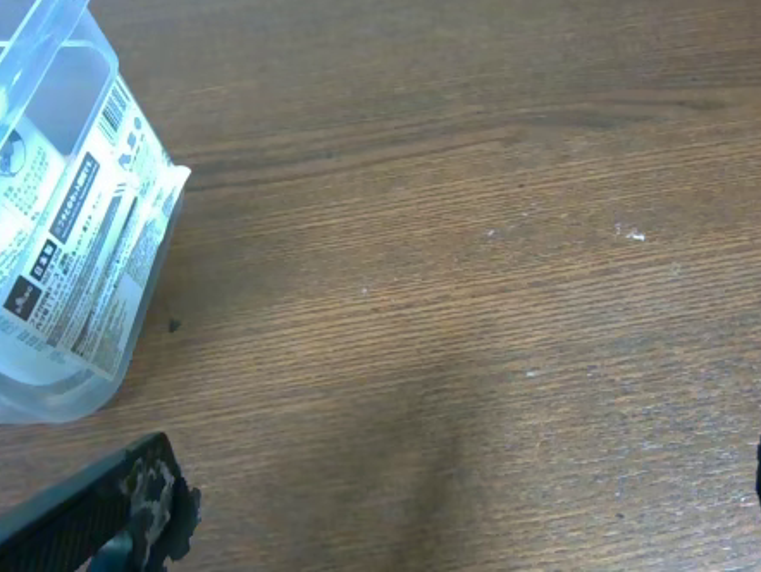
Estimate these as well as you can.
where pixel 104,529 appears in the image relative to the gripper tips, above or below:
below
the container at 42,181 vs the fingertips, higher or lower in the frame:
higher
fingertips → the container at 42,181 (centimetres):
14.1
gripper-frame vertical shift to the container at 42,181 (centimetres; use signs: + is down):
-2.6
